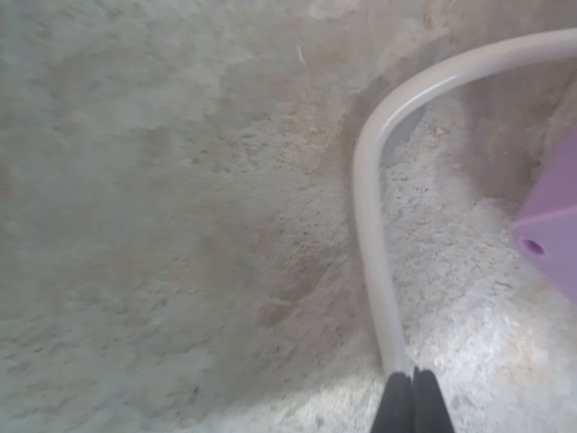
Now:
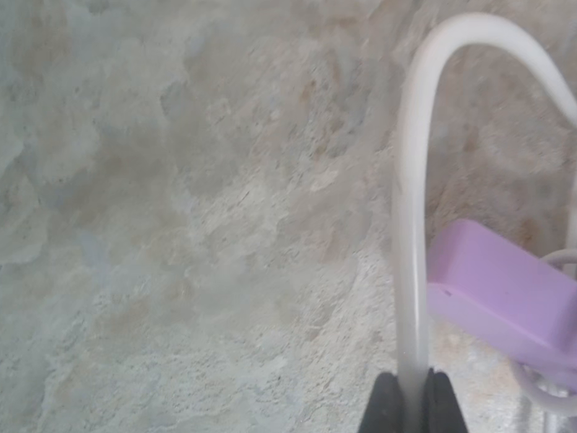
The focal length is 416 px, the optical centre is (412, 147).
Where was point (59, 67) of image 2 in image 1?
out of view
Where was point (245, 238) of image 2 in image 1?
[146, 90]
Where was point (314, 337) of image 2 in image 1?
[279, 320]
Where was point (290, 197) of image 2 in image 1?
[259, 21]
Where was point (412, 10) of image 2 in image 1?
out of view
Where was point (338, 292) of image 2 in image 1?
[340, 238]
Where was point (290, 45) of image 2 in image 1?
out of view
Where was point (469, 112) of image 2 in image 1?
out of view
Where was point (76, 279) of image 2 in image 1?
out of view
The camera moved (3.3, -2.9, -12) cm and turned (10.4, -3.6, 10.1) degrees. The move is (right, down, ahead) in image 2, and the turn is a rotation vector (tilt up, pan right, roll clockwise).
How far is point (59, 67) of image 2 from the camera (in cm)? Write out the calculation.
In image 1: out of view, so can't triangulate
Depth ~ 21.7 cm
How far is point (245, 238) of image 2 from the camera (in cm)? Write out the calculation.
In image 1: (146, 90)
Lens distortion: small, but non-square pixels can throw off triangulation
Depth ~ 22.0 cm
